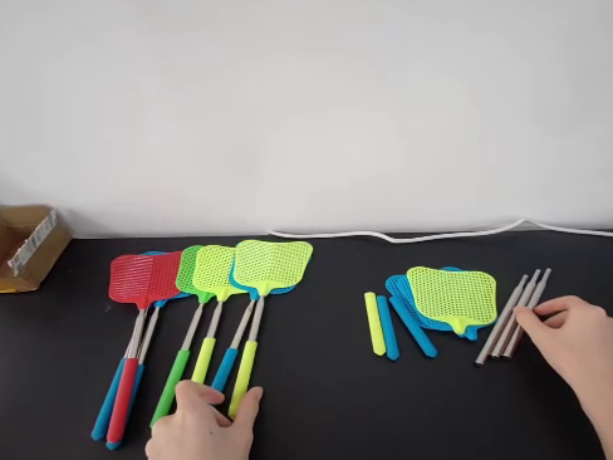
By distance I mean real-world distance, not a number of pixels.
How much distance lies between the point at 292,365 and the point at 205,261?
0.217 m

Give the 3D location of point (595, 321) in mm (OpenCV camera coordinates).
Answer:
(268, 112, 370)

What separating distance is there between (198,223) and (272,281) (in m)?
0.184

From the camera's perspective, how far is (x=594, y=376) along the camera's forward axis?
1.107ft

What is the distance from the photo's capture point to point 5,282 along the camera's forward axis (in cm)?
53.5

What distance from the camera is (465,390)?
0.430 m

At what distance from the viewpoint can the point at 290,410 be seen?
0.421 meters

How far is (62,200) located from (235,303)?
1.029 feet

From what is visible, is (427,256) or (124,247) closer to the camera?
(427,256)

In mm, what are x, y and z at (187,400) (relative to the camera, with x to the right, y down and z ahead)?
(-100, 189, 349)

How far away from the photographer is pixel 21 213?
2.058ft

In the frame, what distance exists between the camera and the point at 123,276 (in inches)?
21.09

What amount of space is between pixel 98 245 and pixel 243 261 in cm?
29.5

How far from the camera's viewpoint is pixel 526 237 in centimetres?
57.4

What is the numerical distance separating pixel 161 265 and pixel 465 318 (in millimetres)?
398

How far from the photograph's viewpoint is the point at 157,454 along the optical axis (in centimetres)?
32.4

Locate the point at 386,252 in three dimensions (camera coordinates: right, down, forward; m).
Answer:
(0.112, 0.042, 0.555)

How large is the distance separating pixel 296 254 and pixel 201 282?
0.438ft

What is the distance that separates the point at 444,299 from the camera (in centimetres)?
47.2
